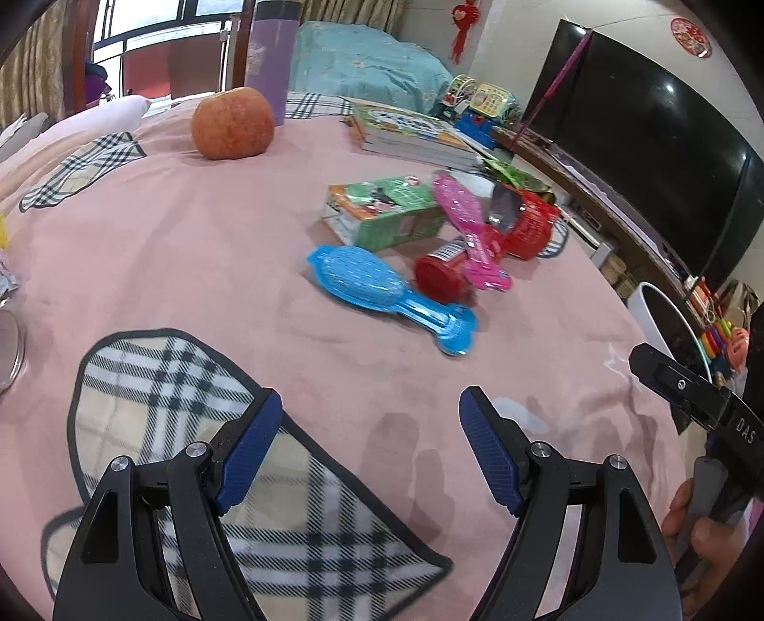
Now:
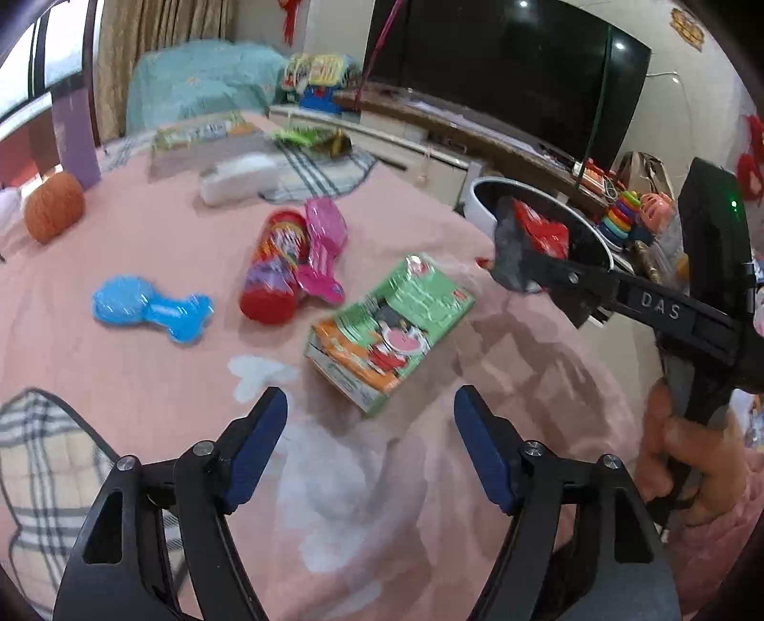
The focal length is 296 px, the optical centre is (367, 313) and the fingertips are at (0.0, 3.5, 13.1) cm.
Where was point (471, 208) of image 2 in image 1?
[637, 309]
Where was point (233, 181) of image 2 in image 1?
[476, 197]
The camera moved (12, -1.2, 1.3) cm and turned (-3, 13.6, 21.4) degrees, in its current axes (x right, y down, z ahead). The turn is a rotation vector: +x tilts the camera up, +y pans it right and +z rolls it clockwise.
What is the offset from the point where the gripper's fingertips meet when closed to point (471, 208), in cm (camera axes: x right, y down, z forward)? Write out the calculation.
Same point in image 1: (637, 309)
Lens distortion: too large to triangulate
Depth ≈ 28.8 cm
Right of the camera ≈ 11.1 cm
Down from the camera ≈ -11.3 cm
From the fingertips = (right, down, depth) − fingertips = (11.1, -11.3, 28.8) − (0.0, 3.5, 13.1) = (11.1, -14.8, 15.7) cm
Would the fingertips close on that exact spot? no
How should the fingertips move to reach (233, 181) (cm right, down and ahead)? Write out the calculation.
Same point in image 1: (476, 197)
Lens distortion: too large to triangulate
Depth ≈ 24.3 cm
Right of the camera ≈ -12.9 cm
Down from the camera ≈ -12.7 cm
From the fingertips = (right, down, depth) − fingertips = (-12.9, -12.7, 24.3) − (0.0, 3.5, 13.1) = (-12.9, -16.2, 11.2) cm
Would the fingertips close on that exact spot? no
